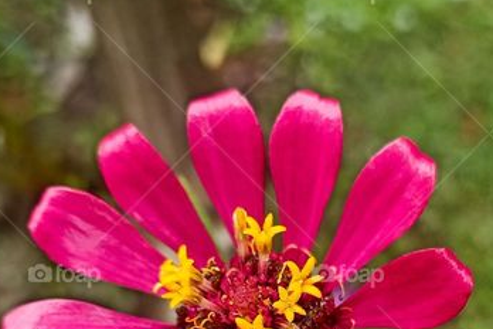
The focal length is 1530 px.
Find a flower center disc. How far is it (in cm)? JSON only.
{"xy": [255, 316], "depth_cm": 20.1}
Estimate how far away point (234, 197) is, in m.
0.200
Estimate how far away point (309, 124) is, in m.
0.188
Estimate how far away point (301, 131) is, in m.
0.189
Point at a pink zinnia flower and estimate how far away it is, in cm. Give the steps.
Position in the image: (248, 319)
Opposite edges: (6, 315), (448, 319)
Size in pixels = √((448 - 6)² + (319 - 315)²) = 442 px
Actual size ≈ 5.6 cm
Depth = focal length · actual size / size in pixels = 1530 · 5.6 / 442 = 19.4 cm
